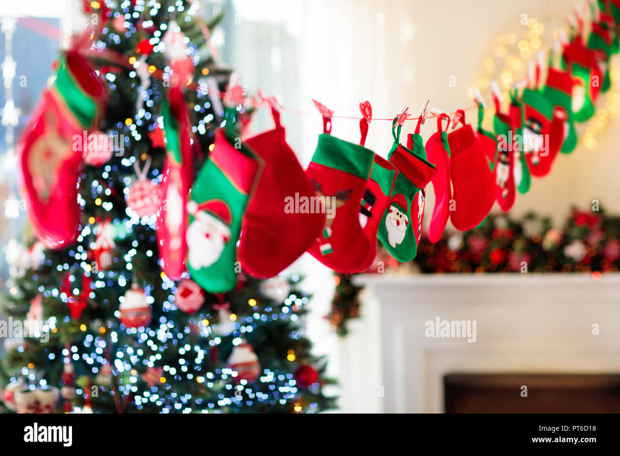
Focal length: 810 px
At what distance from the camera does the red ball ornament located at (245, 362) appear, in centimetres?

144.5 centimetres

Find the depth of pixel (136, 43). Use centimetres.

145.8 centimetres

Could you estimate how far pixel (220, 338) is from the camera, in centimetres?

148.0 centimetres

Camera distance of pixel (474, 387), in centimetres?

191.3 centimetres

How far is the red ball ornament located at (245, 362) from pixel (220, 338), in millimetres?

71 millimetres

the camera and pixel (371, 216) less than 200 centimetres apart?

yes

